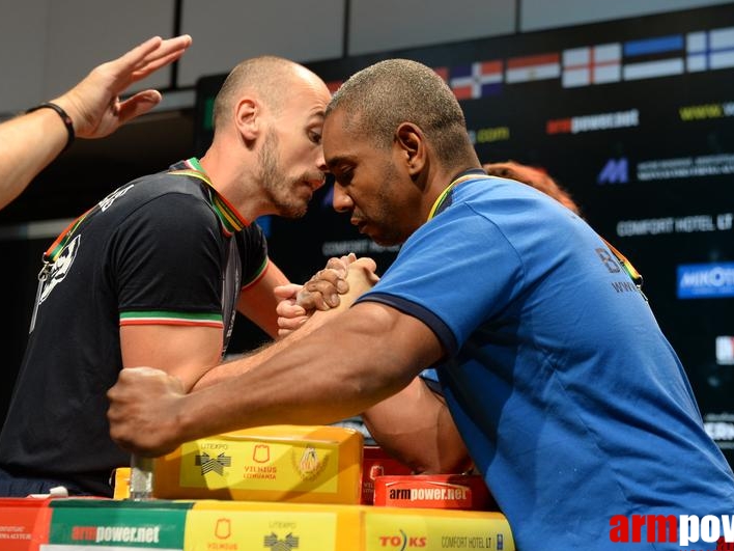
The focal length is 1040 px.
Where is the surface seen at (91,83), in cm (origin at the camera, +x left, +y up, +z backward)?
(43, 30, -164)

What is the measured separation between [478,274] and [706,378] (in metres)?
2.54

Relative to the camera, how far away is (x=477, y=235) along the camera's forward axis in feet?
4.34

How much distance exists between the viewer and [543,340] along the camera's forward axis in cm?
134

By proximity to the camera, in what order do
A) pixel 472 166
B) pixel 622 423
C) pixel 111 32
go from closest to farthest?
pixel 622 423 < pixel 472 166 < pixel 111 32

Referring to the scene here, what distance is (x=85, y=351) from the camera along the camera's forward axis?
183 centimetres

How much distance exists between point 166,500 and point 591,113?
10.2 ft

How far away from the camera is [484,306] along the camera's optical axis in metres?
1.29

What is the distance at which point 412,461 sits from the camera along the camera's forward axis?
1.63 m

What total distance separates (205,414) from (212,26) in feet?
14.9

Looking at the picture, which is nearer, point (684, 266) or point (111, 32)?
point (684, 266)

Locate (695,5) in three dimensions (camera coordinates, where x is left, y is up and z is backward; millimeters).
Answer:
(-1345, 1105, -4225)

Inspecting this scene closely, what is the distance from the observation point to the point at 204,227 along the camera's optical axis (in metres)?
1.88

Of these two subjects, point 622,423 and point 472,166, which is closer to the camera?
point 622,423

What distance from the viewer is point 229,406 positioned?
1187 millimetres

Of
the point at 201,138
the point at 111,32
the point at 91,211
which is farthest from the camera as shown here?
the point at 111,32

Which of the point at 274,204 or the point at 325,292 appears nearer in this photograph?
the point at 325,292

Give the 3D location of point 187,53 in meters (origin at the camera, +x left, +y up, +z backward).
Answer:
(0.94, 1.16, -5.48)

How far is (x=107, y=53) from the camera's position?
5.67 metres

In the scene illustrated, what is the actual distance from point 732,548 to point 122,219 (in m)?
1.14

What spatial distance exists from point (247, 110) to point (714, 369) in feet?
6.67

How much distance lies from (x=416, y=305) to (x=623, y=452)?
0.32 meters

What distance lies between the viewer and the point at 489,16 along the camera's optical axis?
15.4ft
